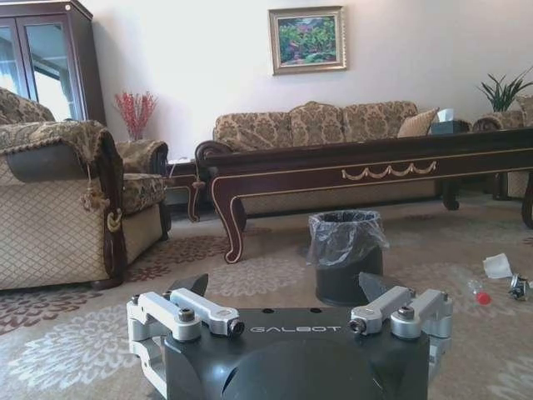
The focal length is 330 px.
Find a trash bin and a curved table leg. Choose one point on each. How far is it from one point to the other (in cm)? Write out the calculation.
Trash bin: pixel (348, 239), depth ≈ 95.5 cm
Curved table leg: pixel (450, 187), depth ≈ 229.2 cm
Difference across the image ≈ 107.5 cm
Depth difference = 229.2 - 95.5 = 133.7 cm
Distance = √(difference across the image² + depth difference²) = √(107.5² + 133.7²) = 171.6 cm
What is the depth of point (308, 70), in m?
3.465
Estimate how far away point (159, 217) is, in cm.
205.8
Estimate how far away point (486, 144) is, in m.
1.539
